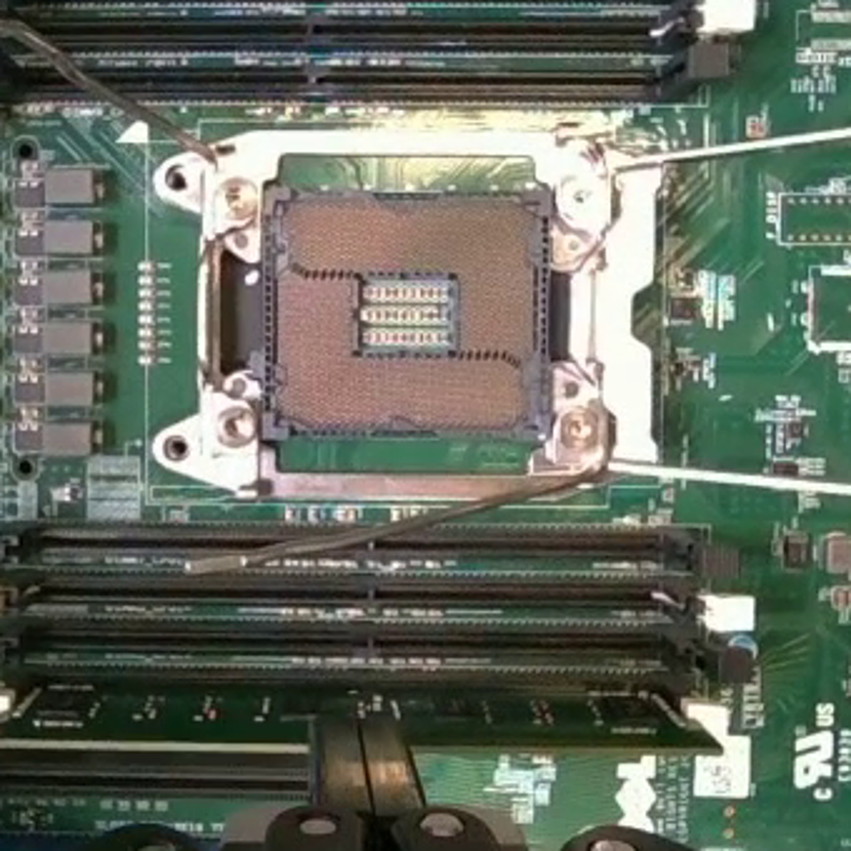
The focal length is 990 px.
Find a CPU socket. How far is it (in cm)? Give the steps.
Pixel: (444, 314)
Edge pixels: (198, 314), (629, 314)
Size in pixels = 629 − 198 = 431 px
Physical size ≈ 8.7 cm
Distance from the camera = focal length × physical size / size in pixels = 990 × 8.7 / 431 = 20.0 cm
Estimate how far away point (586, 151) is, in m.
0.20
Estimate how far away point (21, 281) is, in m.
0.21
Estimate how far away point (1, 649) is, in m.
0.20
